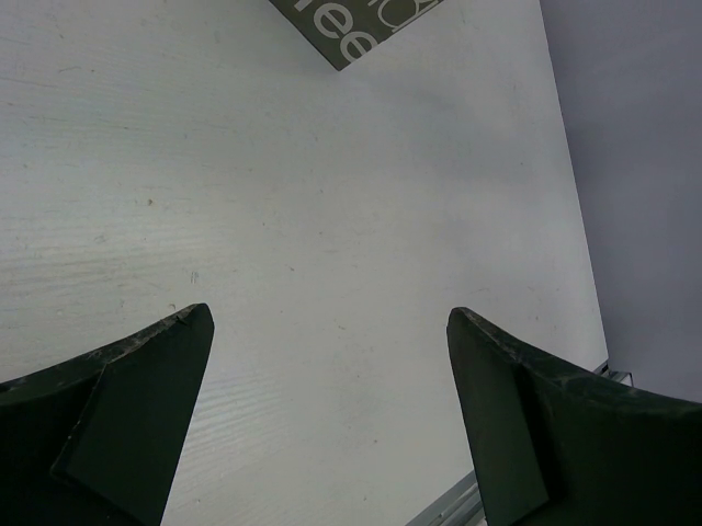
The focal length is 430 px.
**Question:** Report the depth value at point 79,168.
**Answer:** 20.2cm.

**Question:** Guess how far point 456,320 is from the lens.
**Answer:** 13.8cm.

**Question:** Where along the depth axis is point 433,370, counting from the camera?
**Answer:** 36.5cm.

